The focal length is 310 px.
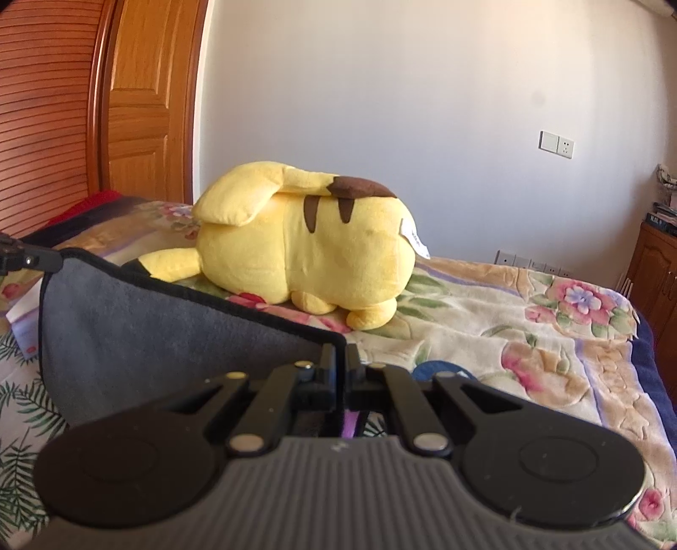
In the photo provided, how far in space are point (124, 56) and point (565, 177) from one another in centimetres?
209.1

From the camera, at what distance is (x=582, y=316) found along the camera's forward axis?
514mm

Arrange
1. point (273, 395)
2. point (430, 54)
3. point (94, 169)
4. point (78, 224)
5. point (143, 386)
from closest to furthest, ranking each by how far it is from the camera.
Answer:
1. point (273, 395)
2. point (143, 386)
3. point (78, 224)
4. point (94, 169)
5. point (430, 54)

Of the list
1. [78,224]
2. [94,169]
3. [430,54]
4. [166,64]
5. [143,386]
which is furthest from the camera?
[166,64]

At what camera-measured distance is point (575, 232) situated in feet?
3.698

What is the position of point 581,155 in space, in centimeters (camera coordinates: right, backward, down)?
(105.3, -98.9, -54.1)

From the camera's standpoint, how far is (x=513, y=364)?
40.3cm

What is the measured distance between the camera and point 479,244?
1.332 m

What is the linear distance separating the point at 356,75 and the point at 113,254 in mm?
1230

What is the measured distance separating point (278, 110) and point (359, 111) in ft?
1.382

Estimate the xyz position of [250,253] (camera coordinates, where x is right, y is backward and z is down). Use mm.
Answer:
(-138, -467, -39)

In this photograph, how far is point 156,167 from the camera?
4.554ft

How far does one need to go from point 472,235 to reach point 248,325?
4.447 feet

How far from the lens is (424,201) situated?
1.349m

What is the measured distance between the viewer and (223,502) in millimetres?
39

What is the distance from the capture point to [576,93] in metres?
0.883

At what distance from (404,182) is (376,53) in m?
0.626

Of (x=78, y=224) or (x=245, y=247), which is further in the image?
(x=78, y=224)

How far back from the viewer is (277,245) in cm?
47.0

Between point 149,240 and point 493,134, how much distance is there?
1.309 meters

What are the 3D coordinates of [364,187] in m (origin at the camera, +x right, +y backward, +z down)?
(0.036, -0.454, -0.136)

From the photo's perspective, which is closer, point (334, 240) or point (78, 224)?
point (334, 240)

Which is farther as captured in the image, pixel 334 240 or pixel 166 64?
pixel 166 64
